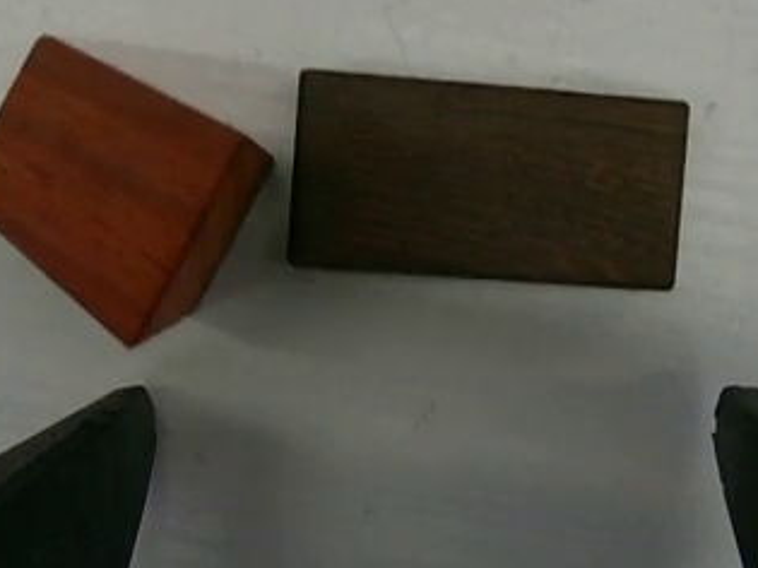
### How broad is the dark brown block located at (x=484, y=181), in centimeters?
About 2.9 cm.

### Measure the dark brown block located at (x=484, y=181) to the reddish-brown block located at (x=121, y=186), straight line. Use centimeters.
About 5.2 cm.

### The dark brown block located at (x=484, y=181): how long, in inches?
About 2.3 in.

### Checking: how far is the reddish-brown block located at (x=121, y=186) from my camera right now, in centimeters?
About 12.3 cm.

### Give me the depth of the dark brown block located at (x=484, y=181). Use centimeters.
About 14.2 cm.

